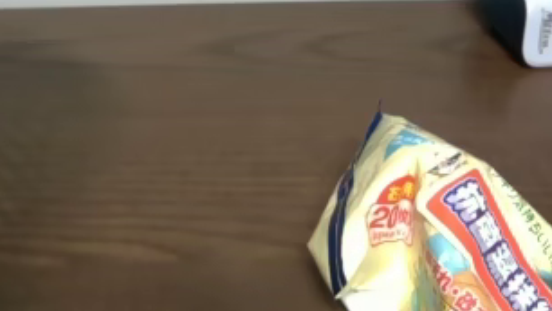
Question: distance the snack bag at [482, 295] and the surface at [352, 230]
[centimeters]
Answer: I get 6.1cm.

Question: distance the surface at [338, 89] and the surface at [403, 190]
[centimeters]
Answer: I get 20.9cm.

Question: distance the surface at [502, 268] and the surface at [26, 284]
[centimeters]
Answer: I get 23.0cm.

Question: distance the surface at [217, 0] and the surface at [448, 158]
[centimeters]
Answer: I get 39.7cm.

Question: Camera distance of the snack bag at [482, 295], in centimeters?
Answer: Depth: 22.6cm.

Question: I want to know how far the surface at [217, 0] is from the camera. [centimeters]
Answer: That's 59.3cm.

